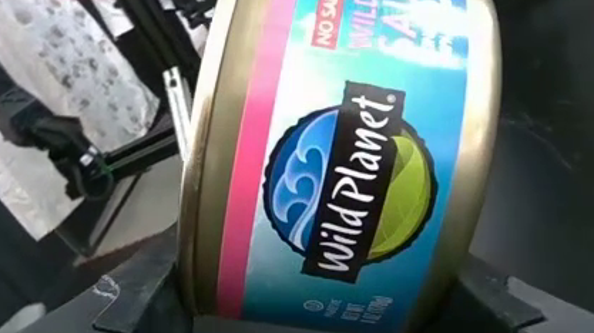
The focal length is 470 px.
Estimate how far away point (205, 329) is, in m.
0.33
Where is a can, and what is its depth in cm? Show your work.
Pixel: (345, 110)
Endpoints: (192, 114), (486, 174)
Size in pixels = sqrt((486 - 192)^2 + (174 - 114)^2) = 300 px
Actual size ≈ 4.7 cm
Distance = focal length * actual size / size in pixels = 470 * 4.7 / 300 = 7.4 cm
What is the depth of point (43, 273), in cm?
242.5
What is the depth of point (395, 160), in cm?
7.2
